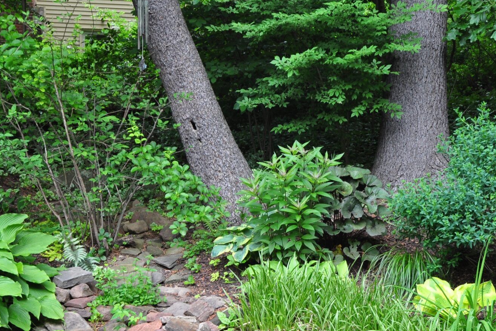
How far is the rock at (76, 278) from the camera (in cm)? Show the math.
Edge pixels: (52, 279), (92, 275)
Actual size: about 35.3 cm
Size in pixels = sqrt((92 - 52)^2 + (279 - 275)^2) = 40 px
Focal length: about 590 px
Distance = focal length * actual size / size in pixels = 590 * 35.3 / 40 = 520.7 cm
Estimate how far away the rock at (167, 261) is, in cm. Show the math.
Edge pixels: (152, 259), (182, 256)
Actual size: about 28.4 cm
Size in pixels = sqrt((182 - 152)^2 + (259 - 256)^2) = 30 px
Distance = focal length * actual size / size in pixels = 590 * 28.4 / 30 = 558.5 cm
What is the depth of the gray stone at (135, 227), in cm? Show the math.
Edge pixels: (122, 229), (148, 225)
Actual size: about 28.1 cm
Size in pixels = sqrt((148 - 122)^2 + (229 - 225)^2) = 26 px
Distance = focal length * actual size / size in pixels = 590 * 28.1 / 26 = 637.7 cm
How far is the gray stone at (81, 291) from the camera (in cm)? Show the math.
Edge pixels: (70, 295), (93, 291)
Actual size: about 19.6 cm
Size in pixels = sqrt((93 - 70)^2 + (295 - 291)^2) = 23 px
Distance = focal length * actual size / size in pixels = 590 * 19.6 / 23 = 502.8 cm
